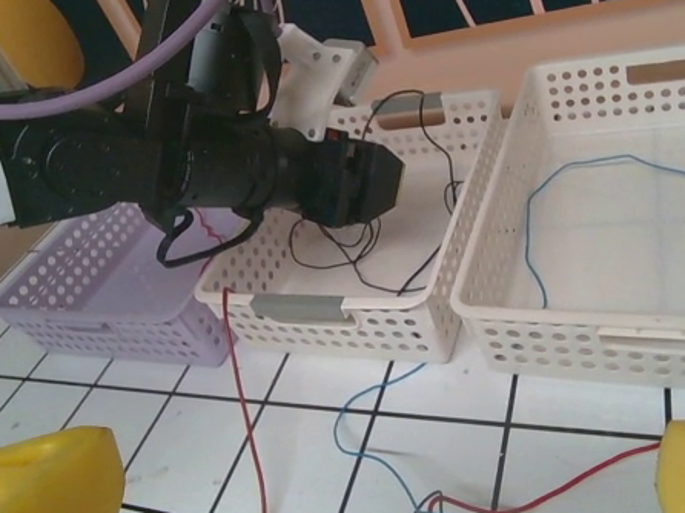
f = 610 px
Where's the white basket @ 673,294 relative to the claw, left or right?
Right
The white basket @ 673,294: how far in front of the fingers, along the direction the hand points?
Roughly 31.1 cm
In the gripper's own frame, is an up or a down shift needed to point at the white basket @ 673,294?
Down
